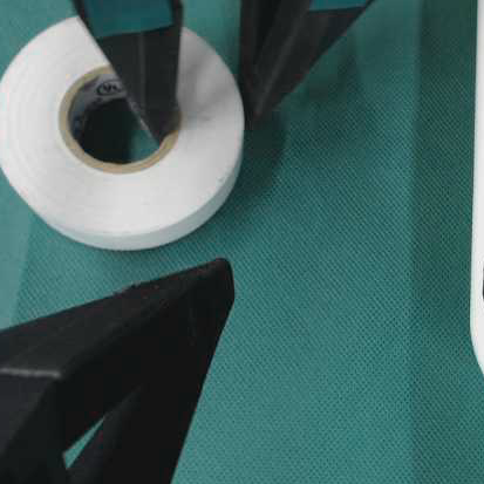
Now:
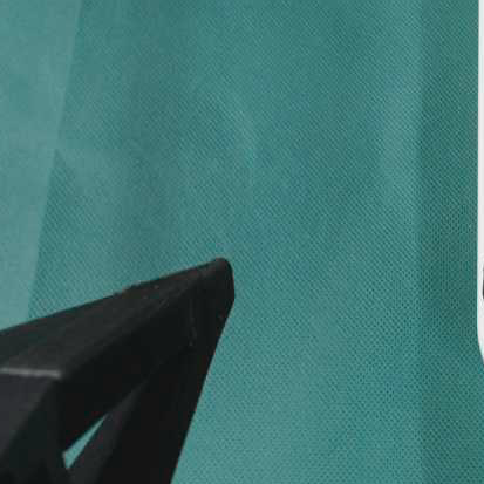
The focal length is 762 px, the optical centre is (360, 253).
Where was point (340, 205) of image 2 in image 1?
[333, 199]
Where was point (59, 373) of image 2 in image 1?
on the gripper
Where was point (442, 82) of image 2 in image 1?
[437, 77]
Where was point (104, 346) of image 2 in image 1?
on the gripper
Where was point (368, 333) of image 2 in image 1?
[360, 327]
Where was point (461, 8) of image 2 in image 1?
[457, 3]
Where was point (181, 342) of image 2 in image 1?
on the gripper
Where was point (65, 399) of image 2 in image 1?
on the gripper
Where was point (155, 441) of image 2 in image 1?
on the gripper
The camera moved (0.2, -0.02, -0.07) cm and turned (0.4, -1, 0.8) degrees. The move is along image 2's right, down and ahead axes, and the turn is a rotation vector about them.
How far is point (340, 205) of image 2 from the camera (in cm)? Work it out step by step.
In image 1: (333, 199)
Lens distortion: small
With the camera's turn undone = (333, 199) rotated by (-0.4, 1, -0.8) degrees = (346, 205)
Disparity in x = 346 - 340 = 6 px, too small to triangulate
Depth ≈ 26.2 cm
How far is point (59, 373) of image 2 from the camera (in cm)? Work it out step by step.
In image 1: it moves with the camera, so can't triangulate
Depth ≈ 8.9 cm
